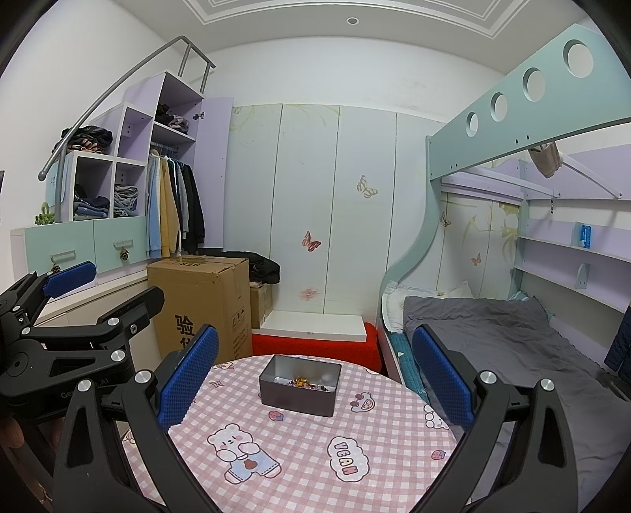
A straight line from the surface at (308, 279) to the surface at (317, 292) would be 0.11 m long.
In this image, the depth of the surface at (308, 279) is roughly 1.63 m.
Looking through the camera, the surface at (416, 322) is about 1.19 m away.
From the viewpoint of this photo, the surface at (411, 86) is 1.35 m away.
